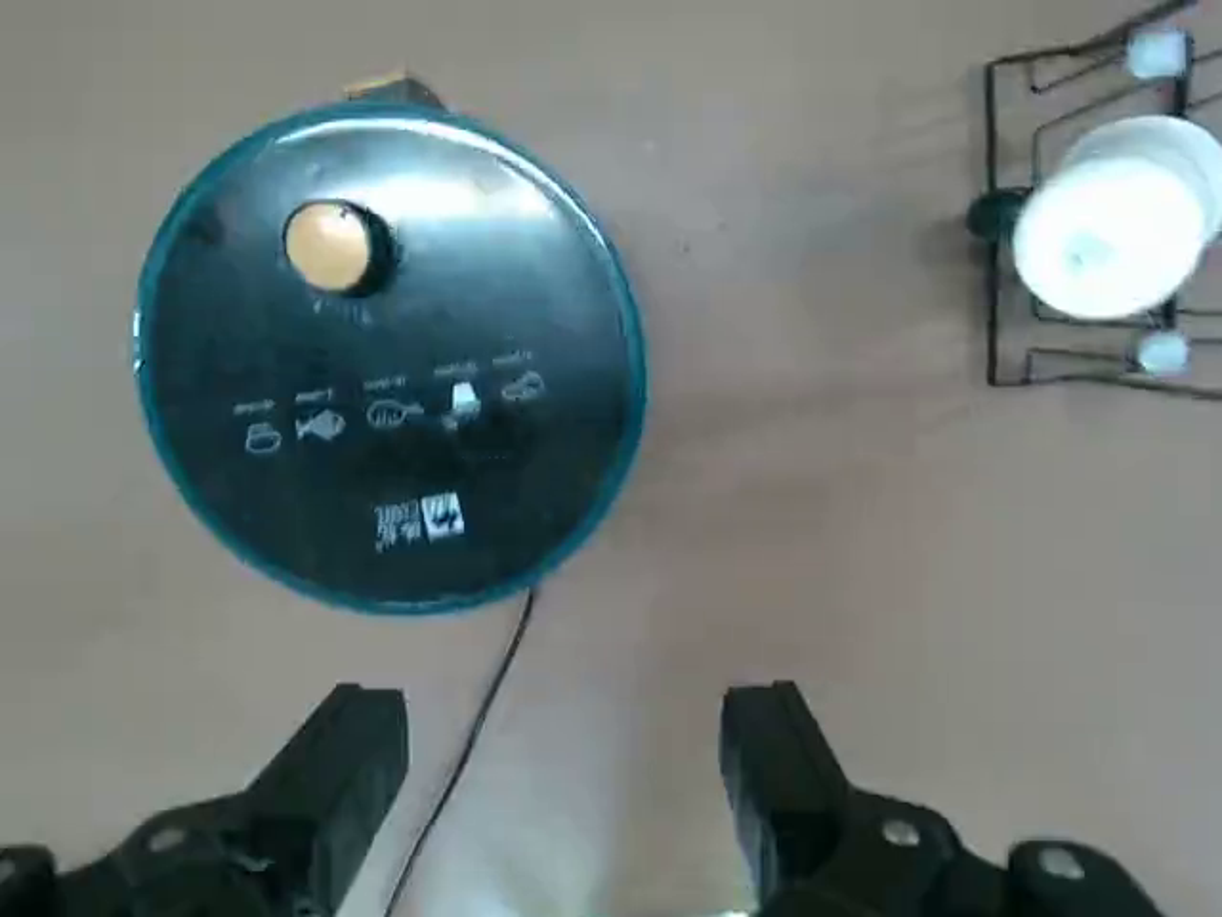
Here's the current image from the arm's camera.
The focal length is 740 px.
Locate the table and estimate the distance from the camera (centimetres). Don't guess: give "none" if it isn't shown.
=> (860, 497), 58.0 cm
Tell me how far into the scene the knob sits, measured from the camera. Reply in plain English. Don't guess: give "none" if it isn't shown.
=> In this image, the depth of the knob is roughly 26.8 cm.
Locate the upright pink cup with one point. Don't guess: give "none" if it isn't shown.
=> none
